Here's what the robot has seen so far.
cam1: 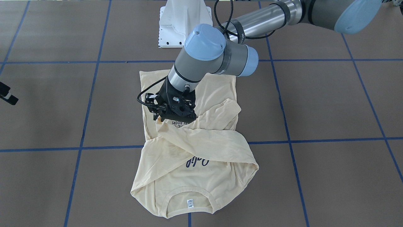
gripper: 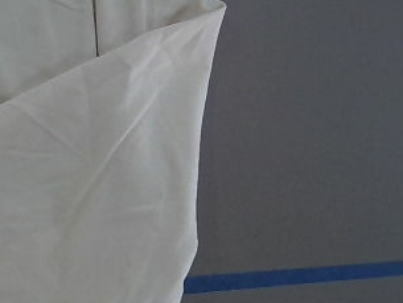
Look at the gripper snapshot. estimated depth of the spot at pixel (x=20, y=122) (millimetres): 318
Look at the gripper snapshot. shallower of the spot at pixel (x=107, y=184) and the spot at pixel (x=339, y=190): spot at pixel (x=107, y=184)
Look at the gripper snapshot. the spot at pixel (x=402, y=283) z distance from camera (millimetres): 434
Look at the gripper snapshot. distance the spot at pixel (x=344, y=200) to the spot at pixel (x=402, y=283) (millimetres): 75
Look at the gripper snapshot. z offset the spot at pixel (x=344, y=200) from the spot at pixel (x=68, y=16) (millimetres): 77
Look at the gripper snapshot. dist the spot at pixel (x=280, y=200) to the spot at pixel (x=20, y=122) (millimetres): 170
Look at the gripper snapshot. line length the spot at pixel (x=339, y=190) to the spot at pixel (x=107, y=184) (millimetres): 169
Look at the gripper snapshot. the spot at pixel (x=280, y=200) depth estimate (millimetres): 394
